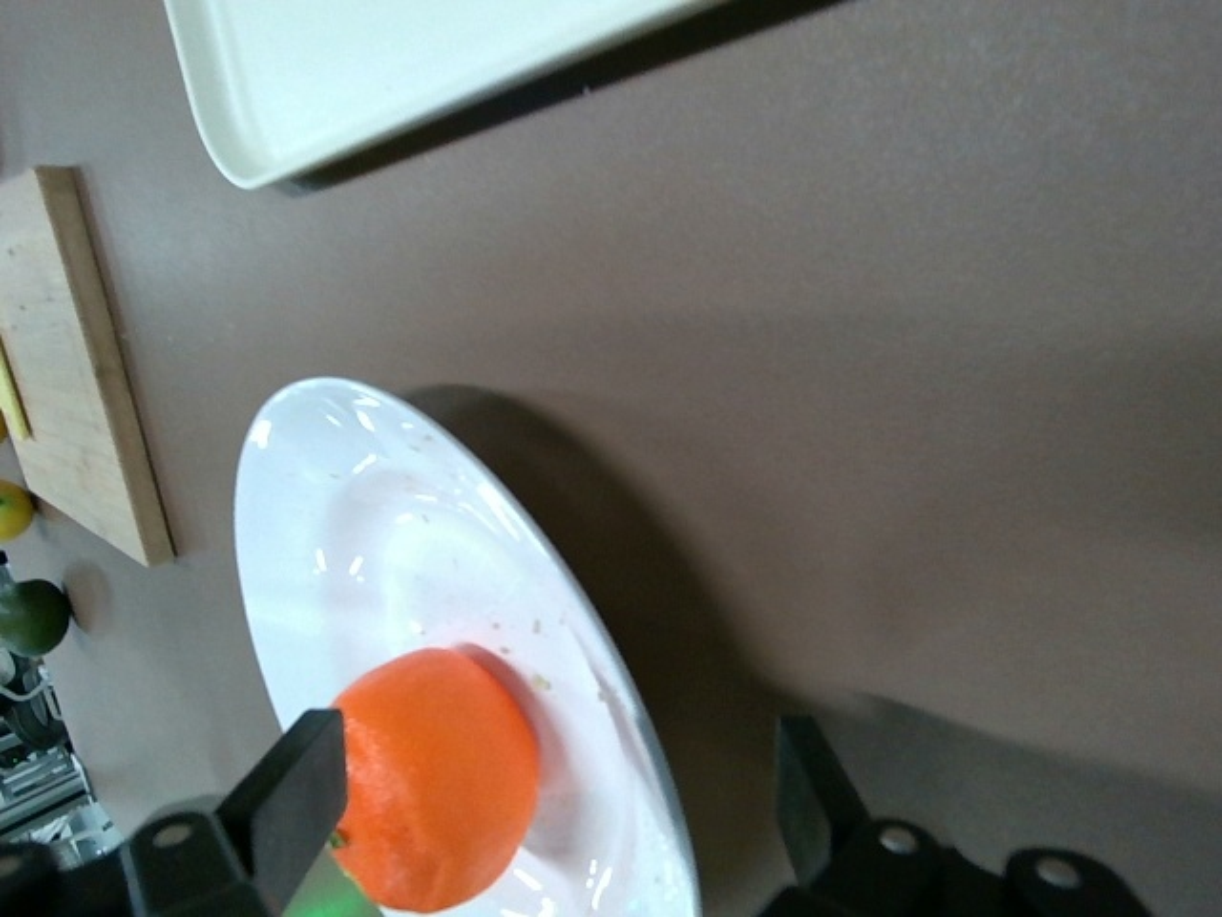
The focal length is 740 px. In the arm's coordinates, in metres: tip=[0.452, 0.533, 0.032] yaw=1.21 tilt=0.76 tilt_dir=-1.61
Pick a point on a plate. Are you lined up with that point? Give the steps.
Plate: at (361, 554)
Where the gripper would land if lowered vertically: (658, 664)
Offset right in the picture ≈ -0.115 m
Offset up in the picture ≈ 0.001 m
Picture right, in the arm's axes = (cos(yaw), sin(yaw)) = (cos(1.21), sin(1.21)) = (0.353, 0.936)
Picture up, in the arm's axes = (-sin(yaw), cos(yaw)) = (-0.936, 0.353)
Move = offset right * picture right + offset up * picture up = -0.115 * (0.353, 0.936) + 0.001 * (-0.936, 0.353) = (-0.042, -0.107) m
Goal = tip + move = (0.452, 0.533) + (-0.042, -0.107) = (0.410, 0.426) m
Distance to move = sqrt((-0.042)^2 + (-0.107)^2) = 0.115 m
Lined up (within 0.02 m)? 0.115 >= 0.02, so no
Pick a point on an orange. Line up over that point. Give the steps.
Orange: at (436, 776)
Where the gripper would land if lowered vertically: (658, 664)
Offset right in the picture ≈ -0.041 m
Offset up in the picture ≈ -0.030 m
Picture right, in the arm's axes = (cos(yaw), sin(yaw)) = (cos(1.21), sin(1.21)) = (0.353, 0.936)
Picture up, in the arm's axes = (-sin(yaw), cos(yaw)) = (-0.936, 0.353)
Move = offset right * picture right + offset up * picture up = -0.041 * (0.353, 0.936) + (-0.030) * (-0.936, 0.353) = (0.014, -0.049) m
Goal = tip + move = (0.452, 0.533) + (0.014, -0.049) = (0.466, 0.484) m
Distance to move = sqrt(0.014^2 + (-0.049)^2) = 0.051 m
Lined up before moving (within 0.02 m)? 0.051 >= 0.02, so no
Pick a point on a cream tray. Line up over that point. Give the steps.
Cream tray: at (361, 77)
Where the gripper would land if lowered vertically: (658, 664)
Offset right in the picture ≈ -0.096 m
Offset up in the picture ≈ 0.144 m
Picture right, in the arm's axes = (cos(yaw), sin(yaw)) = (cos(1.21), sin(1.21)) = (0.353, 0.936)
Picture up, in the arm's axes = (-sin(yaw), cos(yaw)) = (-0.936, 0.353)
Move = offset right * picture right + offset up * picture up = -0.096 * (0.353, 0.936) + 0.144 * (-0.936, 0.353) = (-0.169, -0.039) m
Goal = tip + move = (0.452, 0.533) + (-0.169, -0.039) = (0.283, 0.494) m
Distance to move = sqrt((-0.169)^2 + (-0.039)^2) = 0.173 m
Lined up before moving (within 0.02 m)? 0.173 >= 0.02, so no
